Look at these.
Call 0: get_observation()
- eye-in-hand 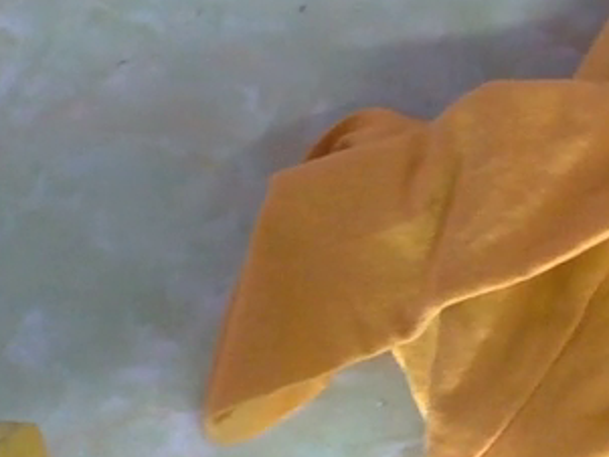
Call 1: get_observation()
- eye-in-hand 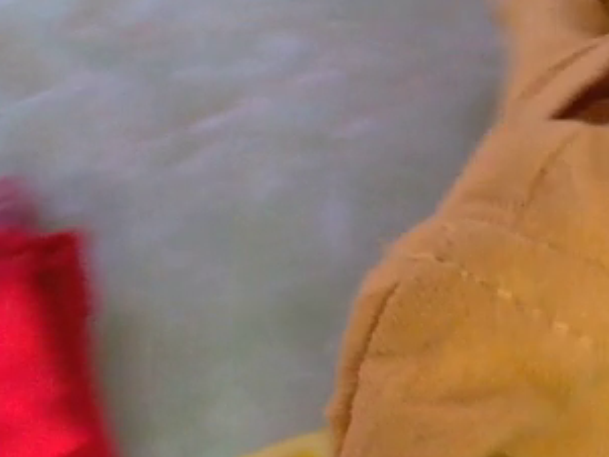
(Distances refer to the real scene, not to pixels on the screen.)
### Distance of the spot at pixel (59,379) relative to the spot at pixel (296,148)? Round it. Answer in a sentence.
They're about 15 cm apart.

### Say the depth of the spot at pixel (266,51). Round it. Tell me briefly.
Roughly 40 cm from the viewpoint.

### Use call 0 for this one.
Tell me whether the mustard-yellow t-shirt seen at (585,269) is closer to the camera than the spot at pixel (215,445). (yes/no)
Yes

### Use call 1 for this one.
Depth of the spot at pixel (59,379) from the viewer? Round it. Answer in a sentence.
It's 31 cm away.

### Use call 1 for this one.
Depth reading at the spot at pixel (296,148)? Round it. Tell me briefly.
About 38 cm.

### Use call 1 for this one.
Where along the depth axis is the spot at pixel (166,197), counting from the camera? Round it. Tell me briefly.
Approximately 38 cm.

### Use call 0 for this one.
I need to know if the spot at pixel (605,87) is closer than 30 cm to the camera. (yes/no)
Yes

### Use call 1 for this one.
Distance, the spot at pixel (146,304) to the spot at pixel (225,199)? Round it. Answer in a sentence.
My estimate is 6 cm.

